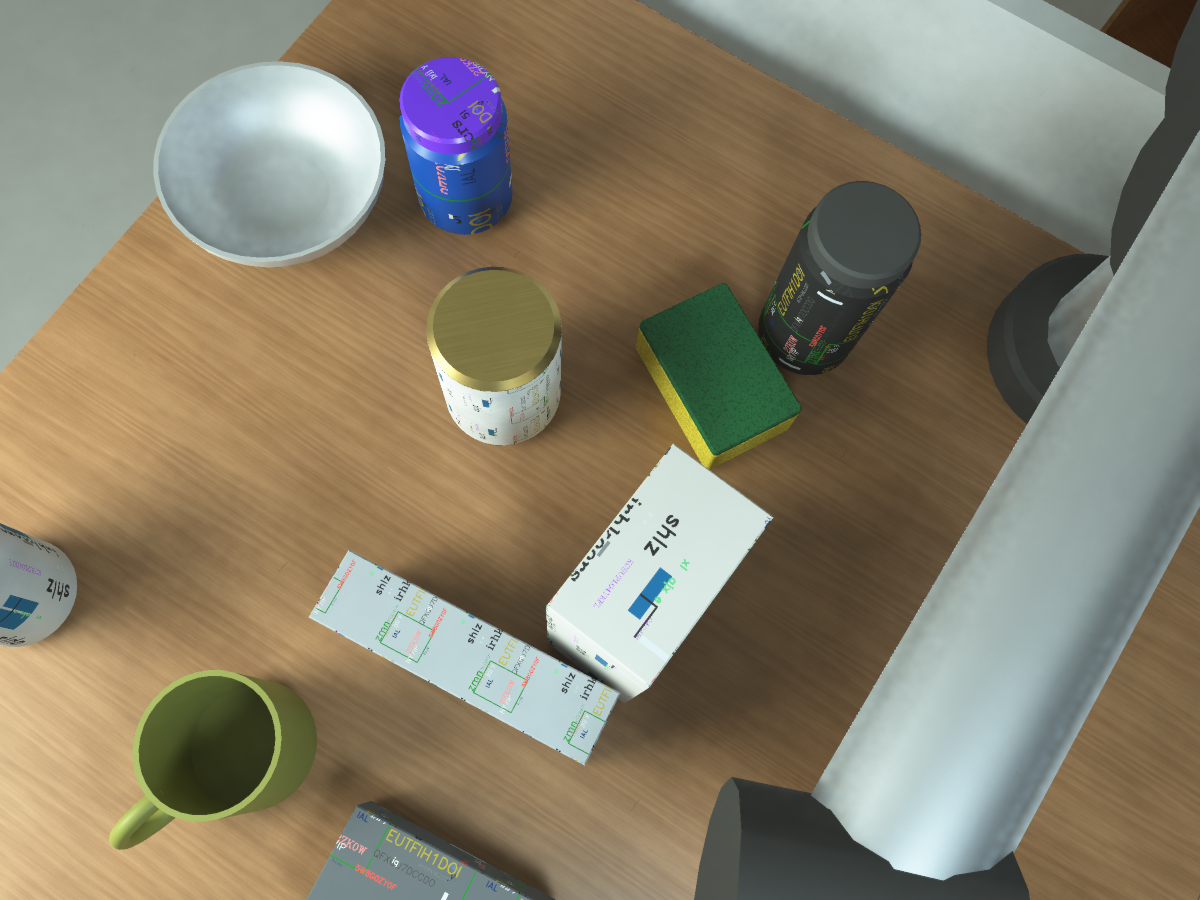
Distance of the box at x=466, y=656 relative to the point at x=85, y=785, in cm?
roughly 24.7 cm
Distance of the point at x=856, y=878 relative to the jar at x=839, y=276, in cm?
roughly 30.7 cm
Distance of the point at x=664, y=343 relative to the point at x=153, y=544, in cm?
roughly 33.7 cm
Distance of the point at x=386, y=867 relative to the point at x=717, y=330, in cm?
roughly 36.2 cm
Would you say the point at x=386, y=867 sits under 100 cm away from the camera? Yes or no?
yes
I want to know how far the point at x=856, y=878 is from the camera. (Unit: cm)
roughly 35.6 cm
